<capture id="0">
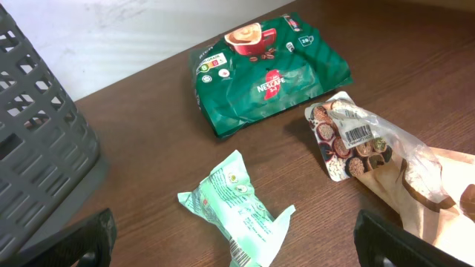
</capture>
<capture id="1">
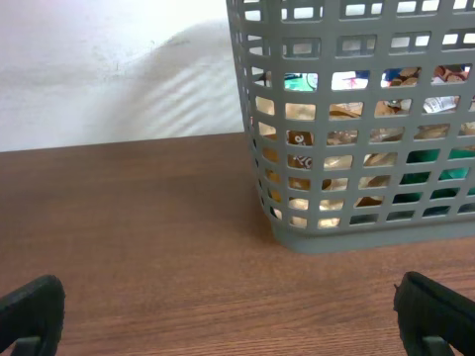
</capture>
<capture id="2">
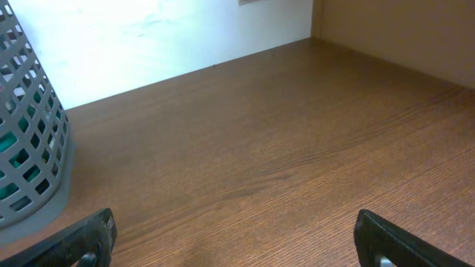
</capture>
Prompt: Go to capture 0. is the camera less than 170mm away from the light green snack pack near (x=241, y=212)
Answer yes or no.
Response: no

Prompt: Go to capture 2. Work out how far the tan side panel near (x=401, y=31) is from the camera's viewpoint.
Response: Approximately 493mm.

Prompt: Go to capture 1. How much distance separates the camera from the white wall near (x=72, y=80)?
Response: Depth: 556mm.

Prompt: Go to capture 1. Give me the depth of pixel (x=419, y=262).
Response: It's roughly 320mm from the lens.

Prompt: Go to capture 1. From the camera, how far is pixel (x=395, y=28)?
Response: Its depth is about 194mm.

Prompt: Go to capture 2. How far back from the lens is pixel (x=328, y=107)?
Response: 422mm.

